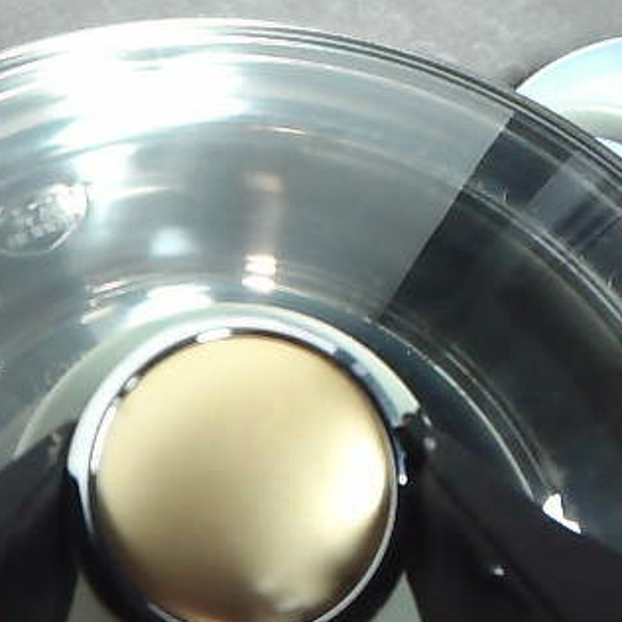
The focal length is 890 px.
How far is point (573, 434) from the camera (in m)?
0.21
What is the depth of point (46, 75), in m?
0.21
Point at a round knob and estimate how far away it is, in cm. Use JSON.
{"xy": [247, 477], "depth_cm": 11.4}
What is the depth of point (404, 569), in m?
0.13
